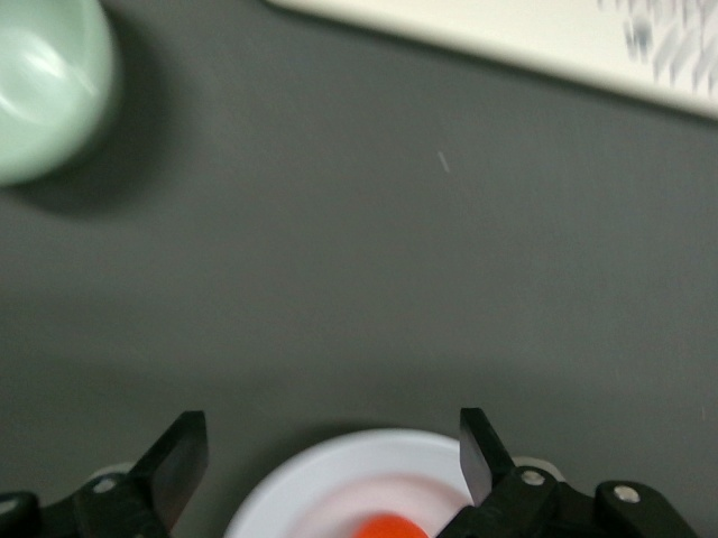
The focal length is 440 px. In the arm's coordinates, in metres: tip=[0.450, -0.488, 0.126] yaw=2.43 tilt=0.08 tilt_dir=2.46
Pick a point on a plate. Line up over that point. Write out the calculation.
Plate: at (337, 493)
Going straight down, the gripper lands at: (332, 346)
Offset right in the picture: about 0.001 m
Offset up in the picture: about -0.099 m
Picture right, in the arm's axes = (cos(yaw), sin(yaw)) = (cos(2.43), sin(2.43)) = (-0.757, 0.653)
Picture up, in the arm's axes = (-sin(yaw), cos(yaw)) = (-0.653, -0.757)
Move = offset right * picture right + offset up * picture up = 0.001 * (-0.757, 0.653) + (-0.099) * (-0.653, -0.757) = (0.064, 0.076) m
Target = tip + move = (0.450, -0.488) + (0.064, 0.076) = (0.514, -0.412) m
Distance to move = sqrt(0.064^2 + 0.076^2) = 0.099 m
Lined up to begin with (within 0.02 m)? 0.099 >= 0.02, so no
